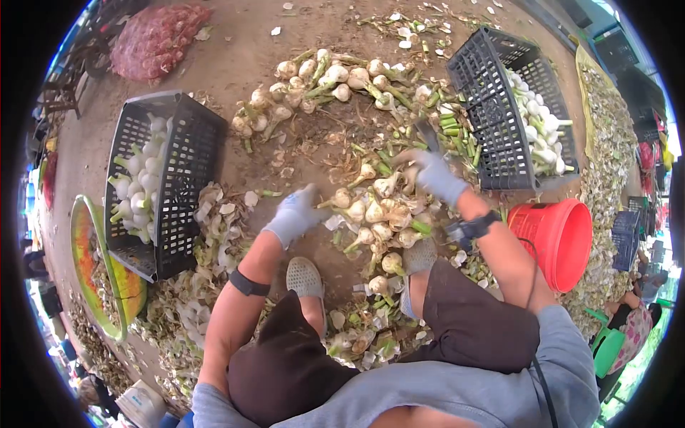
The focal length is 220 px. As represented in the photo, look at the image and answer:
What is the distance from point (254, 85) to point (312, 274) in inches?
22.56

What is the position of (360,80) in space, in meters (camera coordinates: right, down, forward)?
(0.019, -0.334, 0.496)

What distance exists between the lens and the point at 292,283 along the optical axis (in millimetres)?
531

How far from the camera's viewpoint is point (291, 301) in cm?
37.4

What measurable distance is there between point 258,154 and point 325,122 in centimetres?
20.4

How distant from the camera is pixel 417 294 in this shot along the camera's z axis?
1.733 ft

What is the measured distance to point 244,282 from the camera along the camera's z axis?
287mm

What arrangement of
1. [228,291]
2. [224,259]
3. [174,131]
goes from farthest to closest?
[224,259]
[174,131]
[228,291]

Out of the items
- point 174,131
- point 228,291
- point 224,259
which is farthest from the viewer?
point 224,259

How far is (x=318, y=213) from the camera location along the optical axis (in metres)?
0.39

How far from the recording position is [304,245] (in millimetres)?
572

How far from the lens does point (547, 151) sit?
0.42 metres

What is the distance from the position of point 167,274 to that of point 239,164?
357mm

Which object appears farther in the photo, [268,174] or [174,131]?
[268,174]

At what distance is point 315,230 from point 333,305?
22.3 centimetres

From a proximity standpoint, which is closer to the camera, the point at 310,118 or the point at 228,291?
the point at 228,291

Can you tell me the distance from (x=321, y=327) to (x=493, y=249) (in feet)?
1.46

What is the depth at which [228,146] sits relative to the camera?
540 mm

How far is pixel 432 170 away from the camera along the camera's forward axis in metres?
0.39

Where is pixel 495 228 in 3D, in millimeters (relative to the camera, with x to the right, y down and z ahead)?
(250, 32, 326)

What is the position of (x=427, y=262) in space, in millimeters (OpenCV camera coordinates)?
(201, 139, 558)

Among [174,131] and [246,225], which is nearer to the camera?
[174,131]

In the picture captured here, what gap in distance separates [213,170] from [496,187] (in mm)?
820
